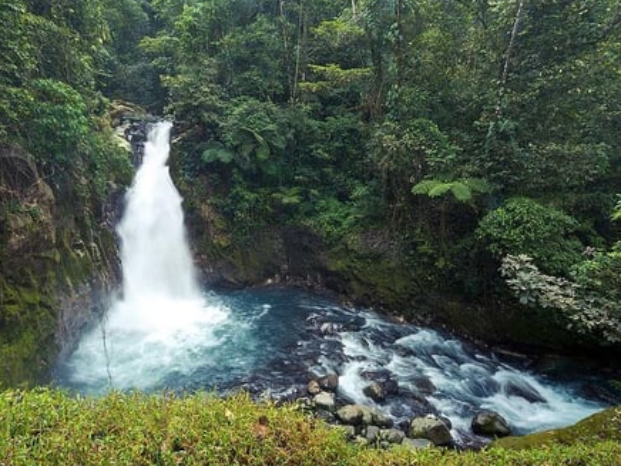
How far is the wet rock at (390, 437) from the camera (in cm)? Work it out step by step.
Edges: (378, 436), (405, 436)
True size ~ 38.7 cm
Apparent size = 405 - 378 = 27 px
Focal length ~ 390 px
Distance = focal length * true size / apparent size = 390 * 38.7 / 27 = 559.0 cm
